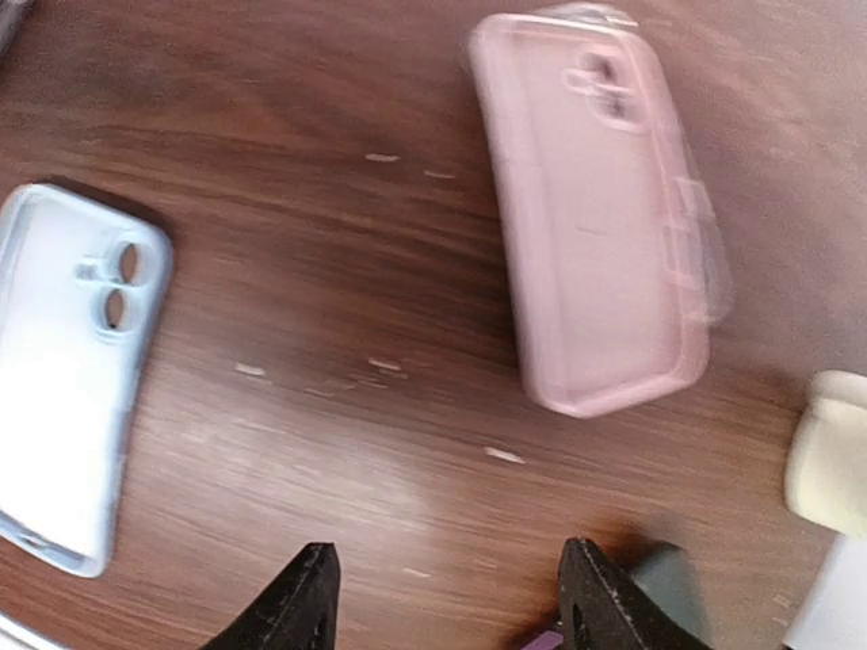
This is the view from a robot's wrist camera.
[request] Do you know how far the fingertips are from the pink case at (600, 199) in cm? Use a full sentence.
[reply] Measured from the fingertips, the pink case is 13.8 cm away.
